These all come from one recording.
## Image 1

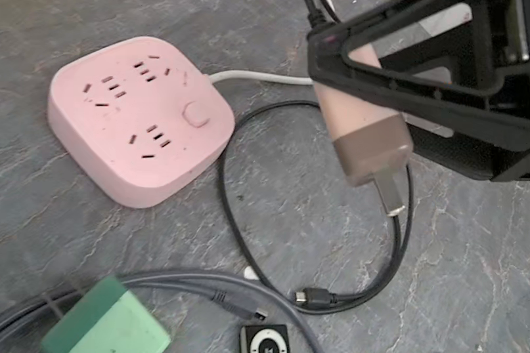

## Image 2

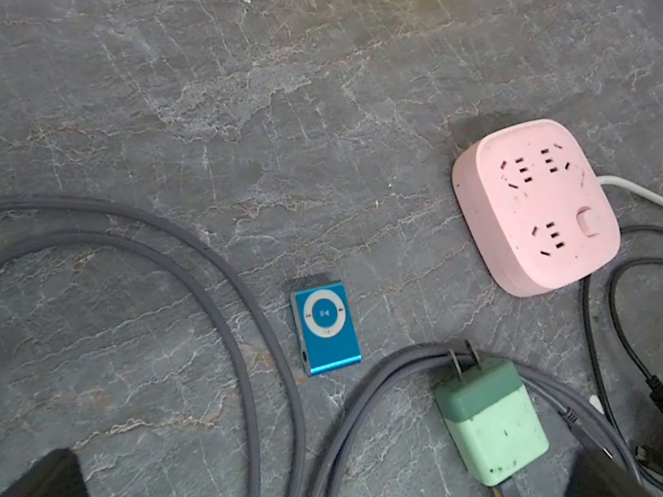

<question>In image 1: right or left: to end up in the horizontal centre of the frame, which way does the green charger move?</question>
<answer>right</answer>
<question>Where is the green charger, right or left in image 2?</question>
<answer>right</answer>
